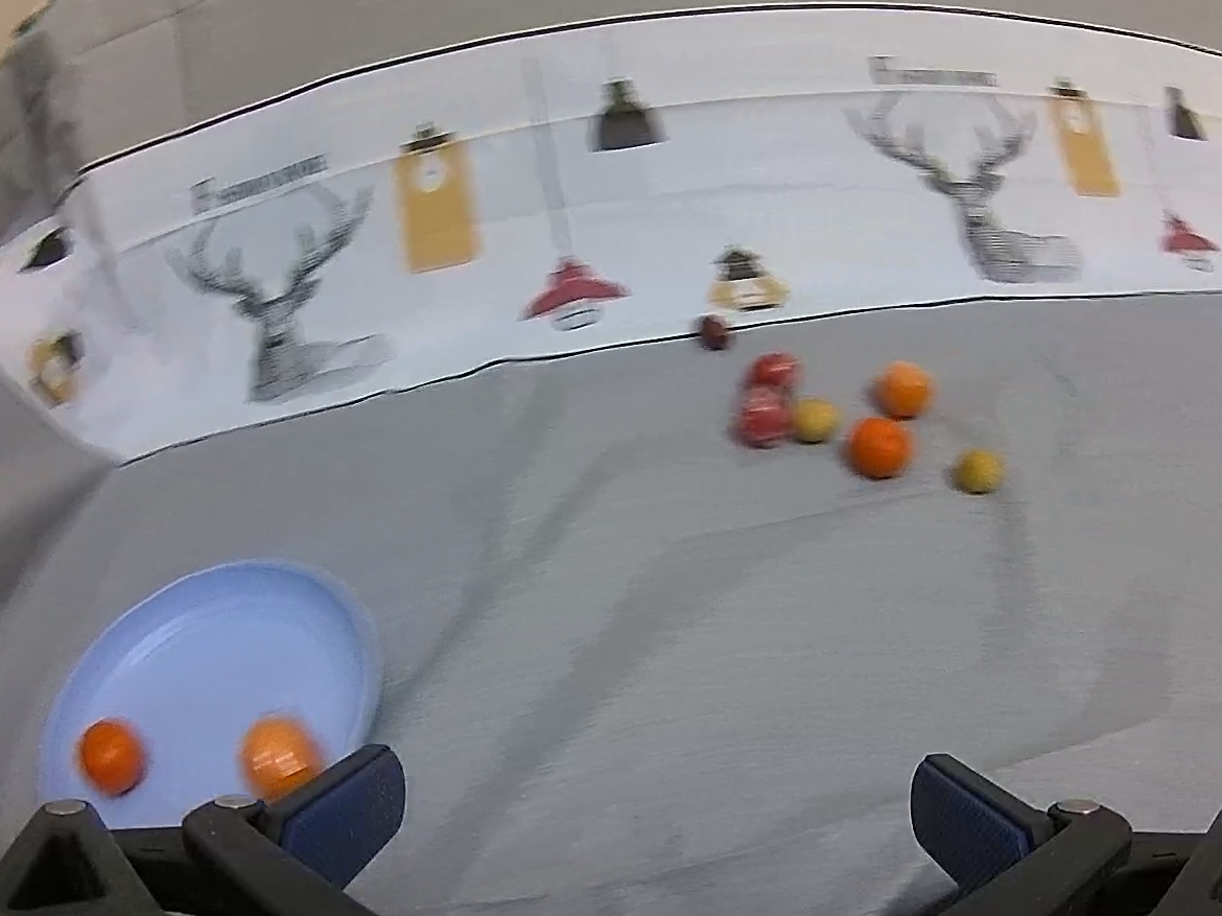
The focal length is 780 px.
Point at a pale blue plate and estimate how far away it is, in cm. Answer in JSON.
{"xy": [234, 644], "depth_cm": 38.5}
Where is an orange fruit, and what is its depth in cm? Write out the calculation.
Position in the image: (877, 446)
Opposite edges: (846, 448), (912, 448)
Size in the image = 912 - 846 = 66 px
Actual size ≈ 3.9 cm
Depth = focal length * actual size / size in the image = 780 * 3.9 / 66 = 46.1 cm
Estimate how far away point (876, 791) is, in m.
0.305
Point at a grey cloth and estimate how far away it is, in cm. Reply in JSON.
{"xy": [675, 663], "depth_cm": 36.1}
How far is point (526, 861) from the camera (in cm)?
29.4
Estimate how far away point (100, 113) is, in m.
0.489
